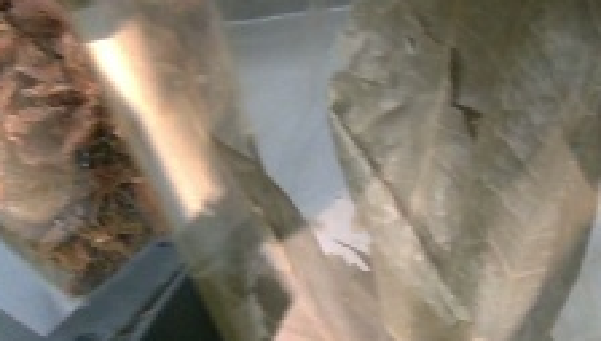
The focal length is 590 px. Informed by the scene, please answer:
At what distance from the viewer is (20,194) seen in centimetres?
13.7

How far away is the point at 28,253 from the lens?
0.516 feet

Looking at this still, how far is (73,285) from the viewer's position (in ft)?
0.54

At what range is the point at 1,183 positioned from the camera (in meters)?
0.14

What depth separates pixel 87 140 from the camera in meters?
0.13

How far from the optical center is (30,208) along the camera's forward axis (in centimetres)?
14.0

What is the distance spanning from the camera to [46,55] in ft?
0.42
